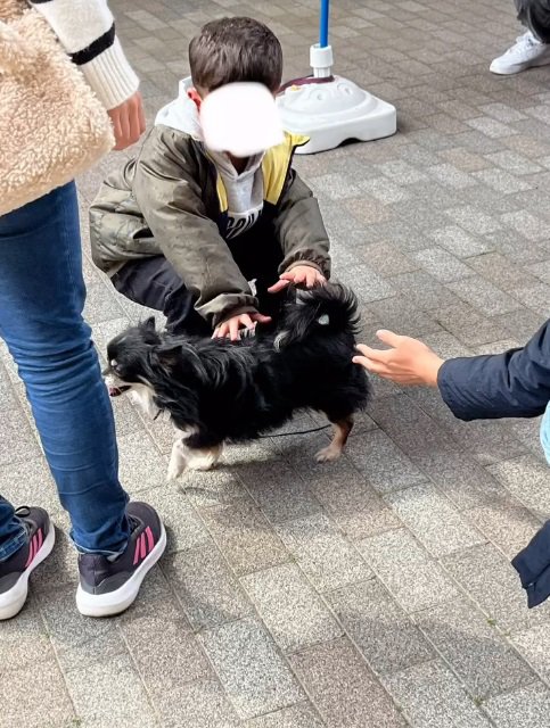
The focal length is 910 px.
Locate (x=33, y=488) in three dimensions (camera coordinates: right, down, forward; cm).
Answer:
(-75, 39, 280)

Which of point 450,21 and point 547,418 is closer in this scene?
point 547,418

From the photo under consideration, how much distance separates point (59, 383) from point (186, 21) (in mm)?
5865

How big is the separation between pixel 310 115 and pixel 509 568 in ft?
10.5

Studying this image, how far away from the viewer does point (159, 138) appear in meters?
2.84

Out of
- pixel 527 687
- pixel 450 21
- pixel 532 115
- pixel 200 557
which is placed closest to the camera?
pixel 527 687

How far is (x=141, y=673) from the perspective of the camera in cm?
222

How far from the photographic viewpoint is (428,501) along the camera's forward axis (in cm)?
274

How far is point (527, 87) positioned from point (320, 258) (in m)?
3.44

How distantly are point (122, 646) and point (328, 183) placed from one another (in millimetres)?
2962

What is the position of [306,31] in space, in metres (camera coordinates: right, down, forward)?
(0.24, -2.54, 6.90)

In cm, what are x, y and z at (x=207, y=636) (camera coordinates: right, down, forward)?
(-17, 70, 231)

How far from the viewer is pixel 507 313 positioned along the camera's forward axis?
11.8 feet

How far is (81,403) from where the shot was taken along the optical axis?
2078 mm

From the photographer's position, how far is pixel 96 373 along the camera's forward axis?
2109 mm

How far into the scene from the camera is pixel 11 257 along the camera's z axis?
1825mm

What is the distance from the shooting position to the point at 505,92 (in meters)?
5.69

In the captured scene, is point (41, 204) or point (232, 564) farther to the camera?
point (232, 564)

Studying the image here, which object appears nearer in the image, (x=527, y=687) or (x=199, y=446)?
(x=527, y=687)

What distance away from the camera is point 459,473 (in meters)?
2.84

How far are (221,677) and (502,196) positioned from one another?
3.09 meters

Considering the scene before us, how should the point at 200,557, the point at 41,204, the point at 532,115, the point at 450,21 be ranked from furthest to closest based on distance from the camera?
the point at 450,21 > the point at 532,115 > the point at 200,557 > the point at 41,204

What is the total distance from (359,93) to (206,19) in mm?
2578
